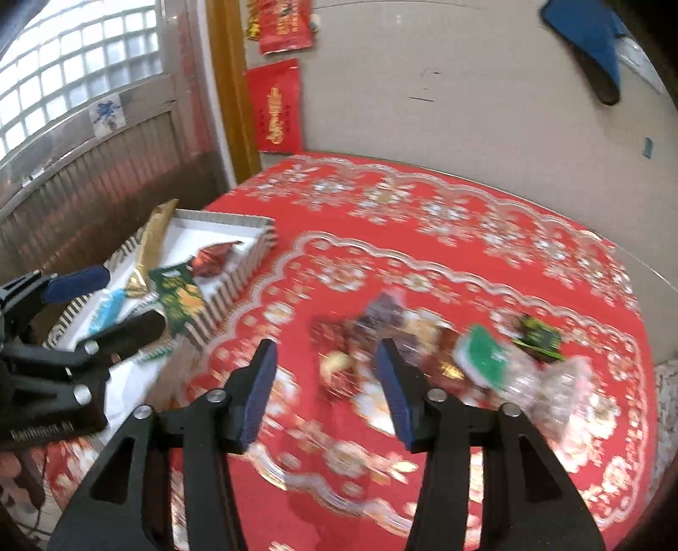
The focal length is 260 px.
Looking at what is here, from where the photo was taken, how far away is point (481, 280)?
276 millimetres

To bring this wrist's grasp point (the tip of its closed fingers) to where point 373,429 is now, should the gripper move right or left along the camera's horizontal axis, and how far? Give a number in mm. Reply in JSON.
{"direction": "right", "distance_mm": 37}

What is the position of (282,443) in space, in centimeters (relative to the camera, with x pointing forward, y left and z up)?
(17.1, 3.3, -12.8)

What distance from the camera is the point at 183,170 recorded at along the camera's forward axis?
0.565 meters

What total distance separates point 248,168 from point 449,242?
2.041 feet

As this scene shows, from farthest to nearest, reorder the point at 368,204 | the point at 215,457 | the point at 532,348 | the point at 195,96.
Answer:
the point at 195,96 > the point at 368,204 > the point at 532,348 > the point at 215,457

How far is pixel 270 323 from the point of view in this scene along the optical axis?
25.4 centimetres

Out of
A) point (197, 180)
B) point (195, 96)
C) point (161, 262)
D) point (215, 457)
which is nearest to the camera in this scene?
point (215, 457)

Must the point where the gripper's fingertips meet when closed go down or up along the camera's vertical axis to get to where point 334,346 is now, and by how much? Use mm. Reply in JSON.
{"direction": "down", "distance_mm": 23}

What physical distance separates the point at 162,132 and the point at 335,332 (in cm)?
60.5

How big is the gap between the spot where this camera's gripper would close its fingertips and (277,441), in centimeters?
10.8

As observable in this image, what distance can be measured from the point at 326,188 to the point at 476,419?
44.1cm

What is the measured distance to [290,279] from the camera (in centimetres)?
29.5

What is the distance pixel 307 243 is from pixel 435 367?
22.4 cm

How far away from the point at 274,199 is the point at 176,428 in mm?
417

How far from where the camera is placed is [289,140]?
0.610 metres

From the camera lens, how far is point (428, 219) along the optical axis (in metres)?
0.367

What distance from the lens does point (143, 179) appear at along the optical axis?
0.472 m

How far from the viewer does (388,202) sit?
40.6 centimetres

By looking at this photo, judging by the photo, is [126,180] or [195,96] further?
[195,96]

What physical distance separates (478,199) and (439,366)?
370 mm

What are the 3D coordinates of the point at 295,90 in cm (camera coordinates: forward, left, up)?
(51.2, 7.2, 45.5)

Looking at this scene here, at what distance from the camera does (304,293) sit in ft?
0.917

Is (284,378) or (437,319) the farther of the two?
(437,319)

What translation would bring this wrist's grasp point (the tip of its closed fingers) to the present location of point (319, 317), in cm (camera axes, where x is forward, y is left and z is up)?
(12.6, 0.7, -0.3)

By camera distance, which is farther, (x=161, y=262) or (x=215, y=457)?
(x=161, y=262)

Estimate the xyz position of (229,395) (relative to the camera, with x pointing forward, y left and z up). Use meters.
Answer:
(0.077, 0.032, -0.039)
